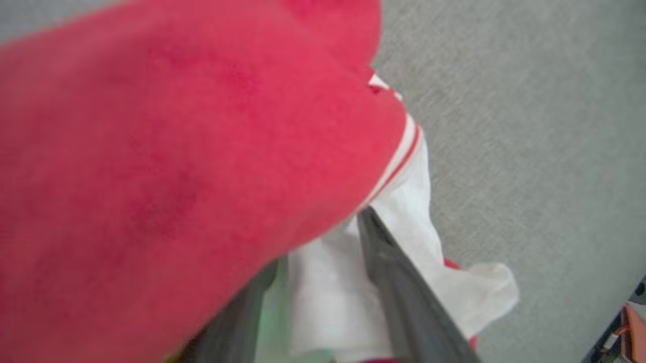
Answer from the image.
**Question:** Next, the distance between point (544,148) and point (565,194). In centimetres, please.
**Answer:** 3.4 cm

**Question:** Next, the distance between point (549,83) and point (547,197). In centimetres, please.
**Answer:** 6.9 cm

**Question:** Next, the distance between point (579,276) and point (535,228). In centimetres, please.
**Answer:** 5.6 cm

